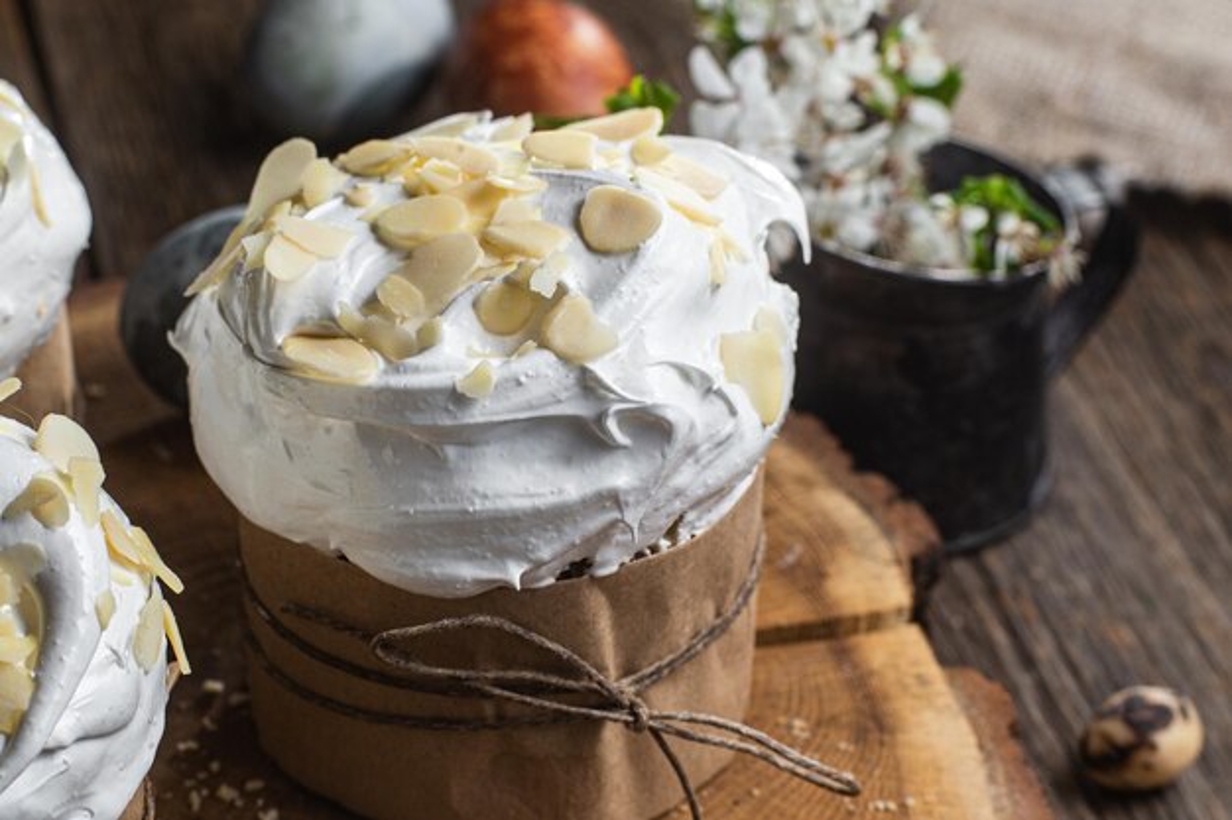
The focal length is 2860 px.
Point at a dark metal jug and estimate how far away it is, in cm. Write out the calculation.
Position in the image: (951, 364)
Edge pixels: (896, 482), (1034, 175)
Size in the image = sqrt((1034 - 896)^2 + (482 - 175)^2) = 337 px
True size: about 9.1 cm
Depth = focal length * true size / size in the image = 2860 * 9.1 / 337 = 77.2 cm
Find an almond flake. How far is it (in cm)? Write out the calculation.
Position in the image: (756, 370)
Edge pixels: (739, 333), (778, 417)
Size in the image = sqrt((778 - 739)^2 + (417 - 333)^2) = 93 px
True size: about 1.9 cm
Depth = focal length * true size / size in the image = 2860 * 1.9 / 93 = 58.4 cm
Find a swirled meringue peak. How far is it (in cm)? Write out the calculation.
Position in the image: (492, 345)
Edge pixels: (191, 392), (794, 303)
Size in the image = sqrt((794 - 191)^2 + (392 - 303)^2) = 610 px
True size: about 12.2 cm
Depth = focal length * true size / size in the image = 2860 * 12.2 / 610 = 57.2 cm
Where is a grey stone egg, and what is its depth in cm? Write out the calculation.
Position in the image: (170, 299)
Edge pixels: (142, 378), (211, 211)
Size in the image = sqrt((211 - 142)^2 + (378 - 211)^2) = 181 px
True size: about 4.5 cm
Depth = focal length * true size / size in the image = 2860 * 4.5 / 181 = 71.1 cm
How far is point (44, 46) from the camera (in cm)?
103.2
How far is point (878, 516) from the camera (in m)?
0.714
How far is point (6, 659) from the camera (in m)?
0.529
